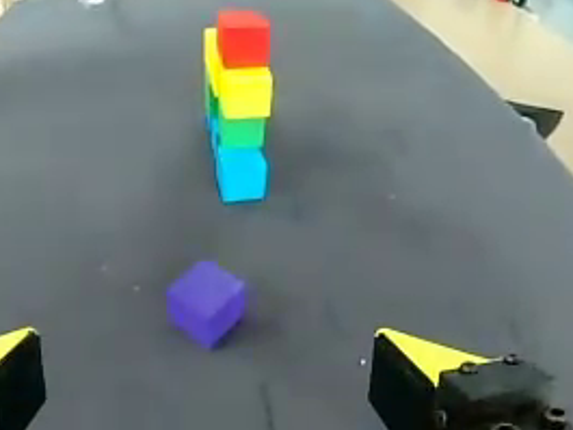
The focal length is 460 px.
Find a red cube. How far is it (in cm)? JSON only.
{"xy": [245, 31], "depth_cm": 28.2}
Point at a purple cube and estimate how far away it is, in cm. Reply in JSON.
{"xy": [206, 301], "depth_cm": 22.6}
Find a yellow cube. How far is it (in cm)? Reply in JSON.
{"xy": [245, 89], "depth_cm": 29.0}
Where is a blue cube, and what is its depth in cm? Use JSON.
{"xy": [241, 169], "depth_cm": 31.5}
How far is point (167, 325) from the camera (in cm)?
24.5
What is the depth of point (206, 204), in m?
0.324
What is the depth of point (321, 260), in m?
0.283
